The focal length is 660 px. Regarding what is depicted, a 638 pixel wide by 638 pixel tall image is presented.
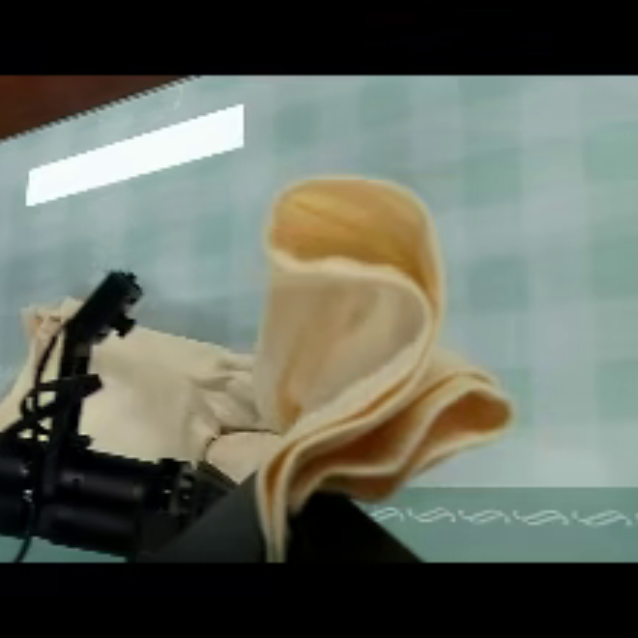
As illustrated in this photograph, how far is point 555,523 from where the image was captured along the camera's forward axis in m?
0.413

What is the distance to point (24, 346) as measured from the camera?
644 mm

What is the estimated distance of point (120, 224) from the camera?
2.040 feet

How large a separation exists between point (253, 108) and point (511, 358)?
311mm

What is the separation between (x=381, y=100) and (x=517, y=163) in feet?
0.406

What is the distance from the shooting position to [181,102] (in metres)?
0.623

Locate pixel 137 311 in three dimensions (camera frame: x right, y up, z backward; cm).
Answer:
(-16.3, 0.7, -59.0)

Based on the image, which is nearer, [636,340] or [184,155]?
[636,340]

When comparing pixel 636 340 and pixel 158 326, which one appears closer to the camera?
pixel 636 340

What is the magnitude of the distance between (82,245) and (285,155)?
0.741ft

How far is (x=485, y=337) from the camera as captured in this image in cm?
45.5

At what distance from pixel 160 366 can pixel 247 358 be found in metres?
0.074

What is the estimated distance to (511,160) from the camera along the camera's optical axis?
1.562 feet

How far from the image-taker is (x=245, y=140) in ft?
1.904

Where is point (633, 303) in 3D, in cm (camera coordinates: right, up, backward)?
(19.1, 0.9, -42.1)

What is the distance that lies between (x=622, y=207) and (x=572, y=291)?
0.059 metres

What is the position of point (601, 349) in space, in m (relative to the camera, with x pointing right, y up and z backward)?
(0.174, -0.019, -0.423)

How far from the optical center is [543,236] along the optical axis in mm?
453

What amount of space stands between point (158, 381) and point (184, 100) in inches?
10.69

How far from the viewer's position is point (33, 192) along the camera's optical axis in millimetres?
685
